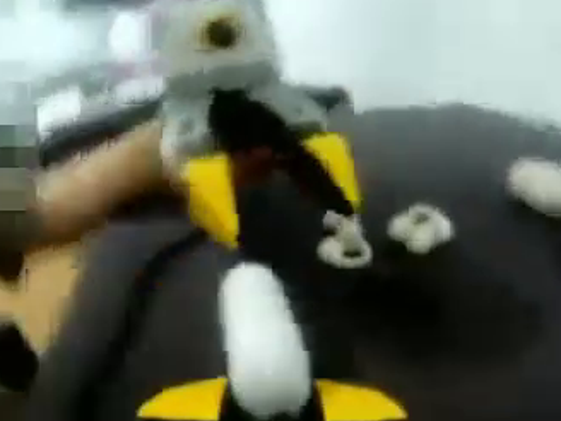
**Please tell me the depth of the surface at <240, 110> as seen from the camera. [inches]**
Close to 9.0 in.

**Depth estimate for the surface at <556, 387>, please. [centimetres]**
About 9.3 cm.

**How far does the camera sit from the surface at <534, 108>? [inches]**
I'd say 21.6 in.

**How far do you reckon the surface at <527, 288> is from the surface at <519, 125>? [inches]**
Roughly 18.9 in in a straight line.

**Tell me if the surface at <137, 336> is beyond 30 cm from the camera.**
No

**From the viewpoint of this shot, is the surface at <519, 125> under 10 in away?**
No

